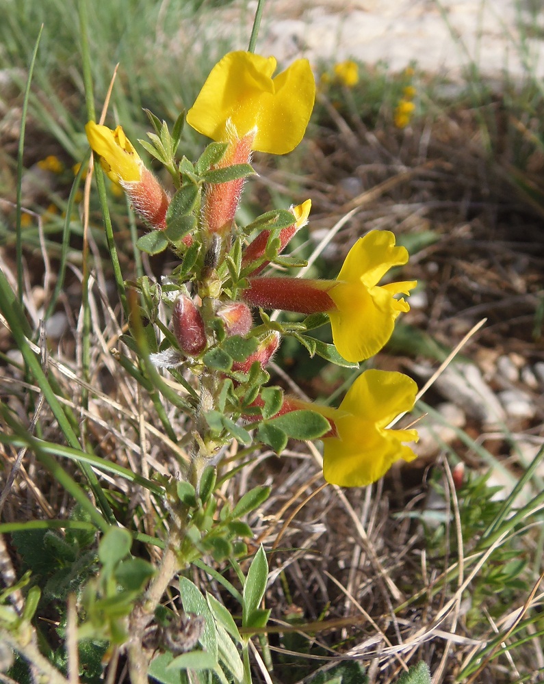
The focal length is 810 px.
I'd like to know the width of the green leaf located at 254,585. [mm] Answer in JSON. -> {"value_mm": 4}
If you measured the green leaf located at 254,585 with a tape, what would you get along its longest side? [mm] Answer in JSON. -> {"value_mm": 16}
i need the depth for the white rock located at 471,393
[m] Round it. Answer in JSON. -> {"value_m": 0.30}
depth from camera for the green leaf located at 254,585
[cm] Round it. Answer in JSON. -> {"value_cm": 15}
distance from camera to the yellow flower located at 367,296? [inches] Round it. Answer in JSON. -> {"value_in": 6}
